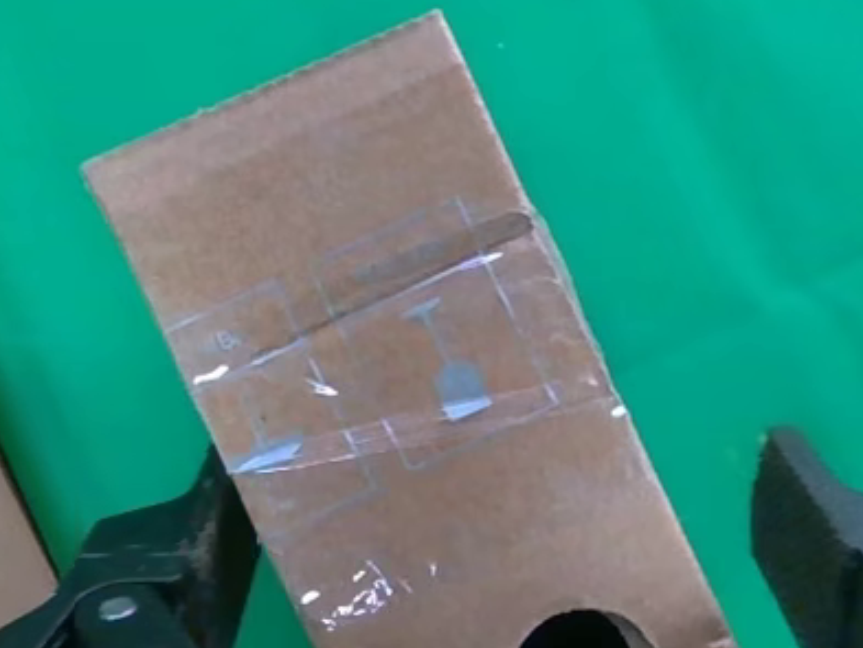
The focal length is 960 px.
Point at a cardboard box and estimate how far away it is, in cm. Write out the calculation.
Location: (323, 218)
Endpoints: (289, 587), (628, 421)
Span in pixels = √((628 − 289)² + (587 − 421)²) = 377 px
Actual span ≈ 5.6 cm
Distance = focal length × actual span / span in pixels = 960 × 5.6 / 377 = 14.3 cm
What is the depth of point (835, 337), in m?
0.37
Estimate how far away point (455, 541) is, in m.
0.14
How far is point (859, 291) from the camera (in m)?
0.37
